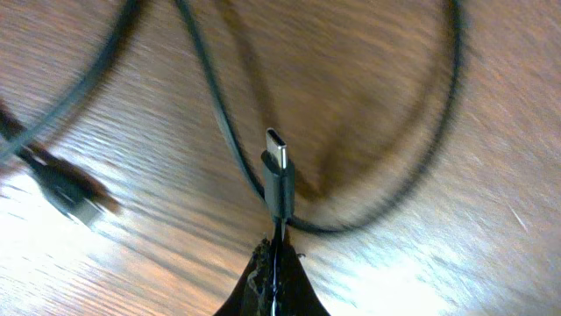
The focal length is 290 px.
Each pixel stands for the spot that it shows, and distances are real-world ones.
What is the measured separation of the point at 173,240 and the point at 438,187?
0.300 feet

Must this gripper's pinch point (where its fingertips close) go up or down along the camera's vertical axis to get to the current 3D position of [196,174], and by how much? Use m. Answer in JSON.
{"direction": "up", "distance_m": 0.028}

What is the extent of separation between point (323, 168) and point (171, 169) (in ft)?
0.170

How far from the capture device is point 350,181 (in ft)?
0.296

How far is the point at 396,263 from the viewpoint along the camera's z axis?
3.67 inches

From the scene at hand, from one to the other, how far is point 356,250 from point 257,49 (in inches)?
2.82

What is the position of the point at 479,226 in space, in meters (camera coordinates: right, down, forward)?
(0.061, 0.021, 0.087)

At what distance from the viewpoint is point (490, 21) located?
7.6 cm

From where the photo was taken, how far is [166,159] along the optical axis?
0.098 meters

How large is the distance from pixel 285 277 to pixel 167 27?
0.082 meters

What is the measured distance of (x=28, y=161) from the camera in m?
0.106

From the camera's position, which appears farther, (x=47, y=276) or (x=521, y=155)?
(x=47, y=276)

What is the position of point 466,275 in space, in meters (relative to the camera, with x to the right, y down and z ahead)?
(0.060, 0.037, 0.091)

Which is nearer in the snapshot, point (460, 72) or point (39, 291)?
point (460, 72)

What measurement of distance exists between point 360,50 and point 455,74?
0.027 meters

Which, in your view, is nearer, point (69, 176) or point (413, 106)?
point (413, 106)

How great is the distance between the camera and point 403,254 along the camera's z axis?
0.092m

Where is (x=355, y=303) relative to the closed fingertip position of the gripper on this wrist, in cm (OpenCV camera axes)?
(2.7, 1.6, 0.3)

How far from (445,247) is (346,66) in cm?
6.5

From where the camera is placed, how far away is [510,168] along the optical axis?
3.25 inches

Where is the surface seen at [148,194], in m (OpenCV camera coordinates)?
(-0.047, 0.013, 0.101)

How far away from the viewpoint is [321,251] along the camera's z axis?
3.79 inches

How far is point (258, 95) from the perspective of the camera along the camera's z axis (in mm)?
89

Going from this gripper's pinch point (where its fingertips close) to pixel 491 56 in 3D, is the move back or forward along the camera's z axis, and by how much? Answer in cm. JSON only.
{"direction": "back", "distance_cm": 1.7}

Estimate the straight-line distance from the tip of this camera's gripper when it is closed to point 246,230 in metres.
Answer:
0.015
